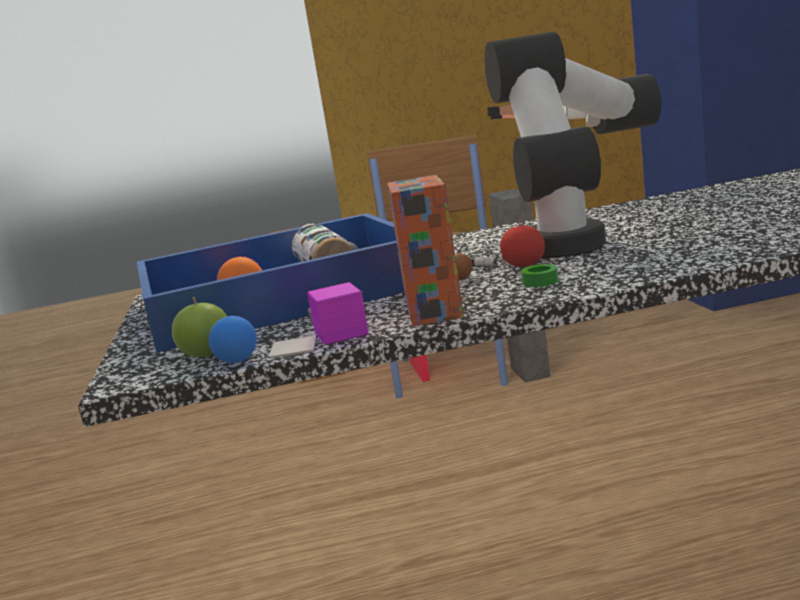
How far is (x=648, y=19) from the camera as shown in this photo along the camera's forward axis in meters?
3.34

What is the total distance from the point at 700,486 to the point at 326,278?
1.37 m

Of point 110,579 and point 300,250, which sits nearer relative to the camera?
point 300,250

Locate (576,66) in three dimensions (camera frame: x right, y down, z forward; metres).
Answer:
(0.299, -0.395, 1.380)

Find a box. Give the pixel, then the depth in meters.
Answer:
(426, 249), 0.991 meters

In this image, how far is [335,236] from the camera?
1258 mm

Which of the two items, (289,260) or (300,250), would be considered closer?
(300,250)

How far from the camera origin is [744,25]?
303.6 centimetres

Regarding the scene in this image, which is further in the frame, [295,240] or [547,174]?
[295,240]

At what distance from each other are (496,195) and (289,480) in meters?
1.17

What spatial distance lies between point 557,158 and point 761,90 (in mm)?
2302

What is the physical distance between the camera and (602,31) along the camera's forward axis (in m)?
4.38

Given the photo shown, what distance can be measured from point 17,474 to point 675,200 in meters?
2.38

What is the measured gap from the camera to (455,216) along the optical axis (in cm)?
565.4

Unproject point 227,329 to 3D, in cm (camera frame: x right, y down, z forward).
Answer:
(-20.2, 3.5, 95.6)

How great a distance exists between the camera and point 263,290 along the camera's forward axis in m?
1.11

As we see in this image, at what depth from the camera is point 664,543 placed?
6.101 ft

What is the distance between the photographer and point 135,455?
9.215 ft
